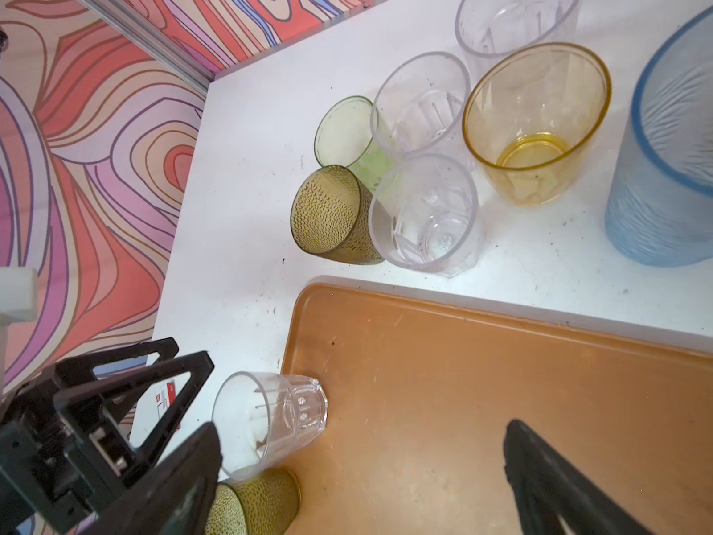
Measured along the approach axis, the fingertips are short of the smooth orange-brown tray near (675, 428) by 6.4 centimetres.
With the gripper as reference, the smooth orange-brown tray near (675, 428) sits to the right.
